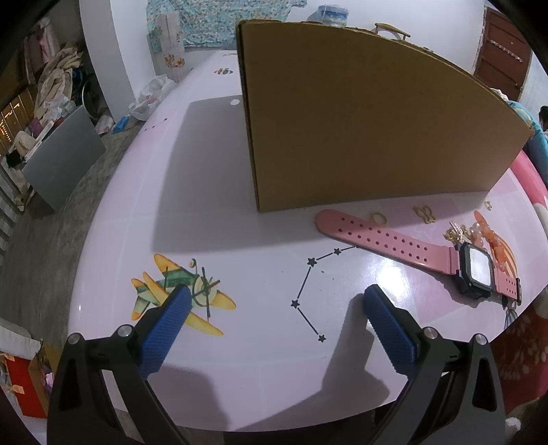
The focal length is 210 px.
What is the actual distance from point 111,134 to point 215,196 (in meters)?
1.453

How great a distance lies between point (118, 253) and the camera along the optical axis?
0.108 m

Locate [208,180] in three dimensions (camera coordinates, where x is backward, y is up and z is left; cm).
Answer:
(-13.6, 3.4, 4.5)

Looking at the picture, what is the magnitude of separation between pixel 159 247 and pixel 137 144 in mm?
134

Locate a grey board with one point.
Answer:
(62,161)

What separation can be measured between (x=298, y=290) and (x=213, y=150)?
122 millimetres

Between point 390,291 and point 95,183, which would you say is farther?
point 95,183

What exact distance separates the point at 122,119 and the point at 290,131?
1491 millimetres

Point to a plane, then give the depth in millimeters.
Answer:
[173, 278], 101 millimeters

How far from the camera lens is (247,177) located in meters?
0.136

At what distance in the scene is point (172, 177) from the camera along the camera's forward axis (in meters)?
0.139

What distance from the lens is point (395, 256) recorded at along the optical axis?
104mm

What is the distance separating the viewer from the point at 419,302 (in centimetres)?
9.2

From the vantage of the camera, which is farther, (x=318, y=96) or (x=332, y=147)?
(x=332, y=147)

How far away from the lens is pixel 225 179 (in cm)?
13.6

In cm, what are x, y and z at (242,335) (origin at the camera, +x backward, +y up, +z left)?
(-8.8, -4.8, 1.4)

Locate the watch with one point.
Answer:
[428,253]

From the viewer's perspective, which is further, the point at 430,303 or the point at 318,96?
the point at 430,303

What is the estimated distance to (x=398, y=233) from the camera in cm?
11.2

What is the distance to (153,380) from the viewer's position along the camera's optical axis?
0.237ft
